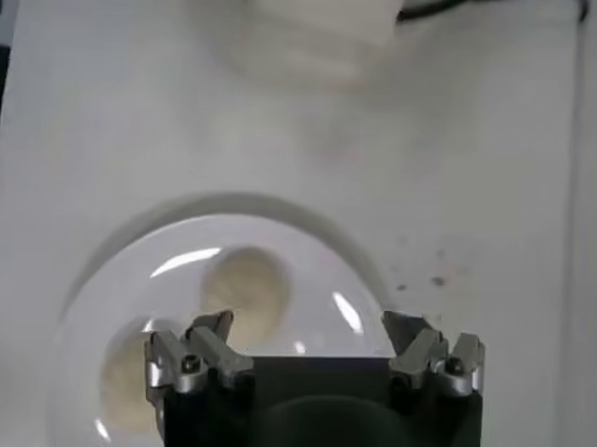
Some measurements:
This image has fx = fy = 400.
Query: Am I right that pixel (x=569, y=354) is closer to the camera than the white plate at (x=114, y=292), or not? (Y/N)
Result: N
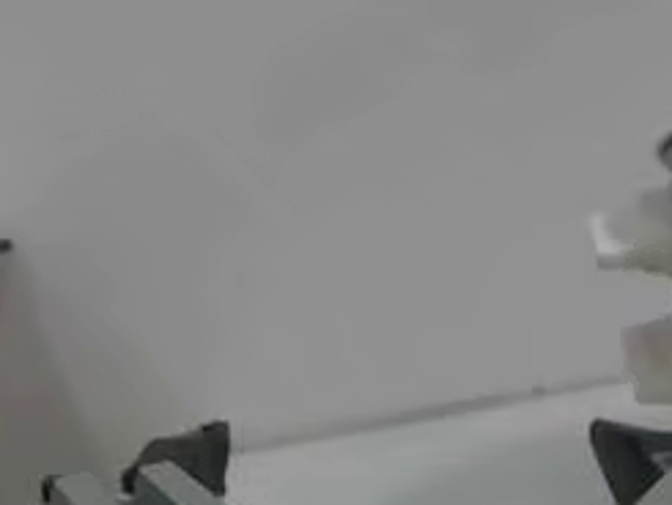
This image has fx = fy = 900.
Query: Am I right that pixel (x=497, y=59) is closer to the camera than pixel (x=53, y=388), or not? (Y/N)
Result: Y
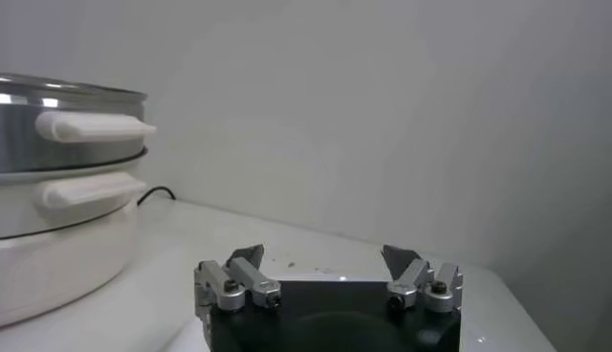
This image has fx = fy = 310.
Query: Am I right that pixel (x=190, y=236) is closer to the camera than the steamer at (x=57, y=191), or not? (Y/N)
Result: N
